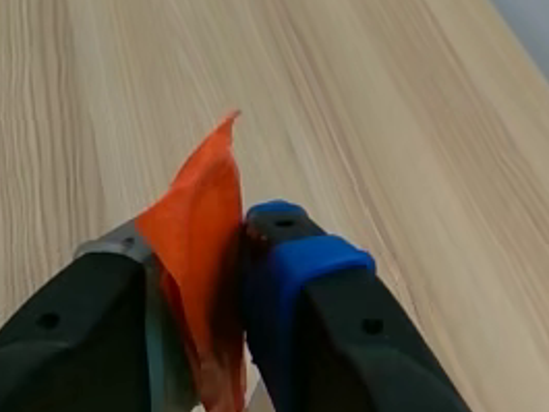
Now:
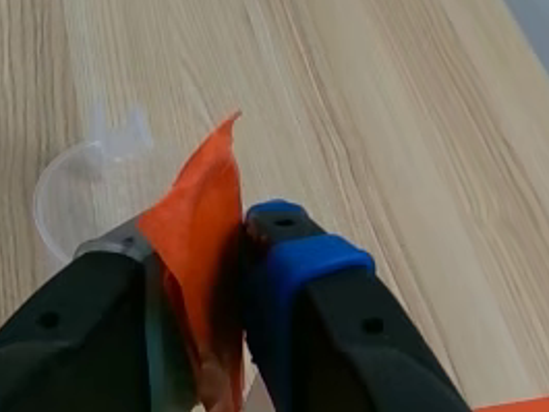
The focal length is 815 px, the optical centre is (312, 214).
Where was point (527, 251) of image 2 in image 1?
out of view
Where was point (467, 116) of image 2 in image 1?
[532, 229]
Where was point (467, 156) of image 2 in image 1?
[537, 275]
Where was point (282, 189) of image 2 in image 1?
hidden
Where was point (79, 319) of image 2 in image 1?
on the gripper
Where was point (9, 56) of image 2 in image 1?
[41, 208]
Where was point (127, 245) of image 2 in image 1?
on the gripper
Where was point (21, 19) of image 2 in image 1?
[52, 165]
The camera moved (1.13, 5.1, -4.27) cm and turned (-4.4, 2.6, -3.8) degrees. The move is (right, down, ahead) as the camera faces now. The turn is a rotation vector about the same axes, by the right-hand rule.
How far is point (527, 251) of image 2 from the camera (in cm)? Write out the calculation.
Same point in image 1: out of view, so can't triangulate
Depth ≈ 56.0 cm
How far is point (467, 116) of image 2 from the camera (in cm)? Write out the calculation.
Same point in image 1: (532, 229)
Lens distortion: small
Without the rotation = (532, 229) rotated by (4.4, -2.6, 3.8) degrees = (494, 180)
Disparity in y = 180 - 116 = 64 px
Pixels from centre = 180 - 214 = -34 px
Depth = (focal length * move down - pixels from centre * move ahead) / disparity = (815 * 5.1 - (-34) * (-4.27)) / 64 = (4156.5 - 145.18) / 64 = 4011.32 / 64 = 62.7 cm
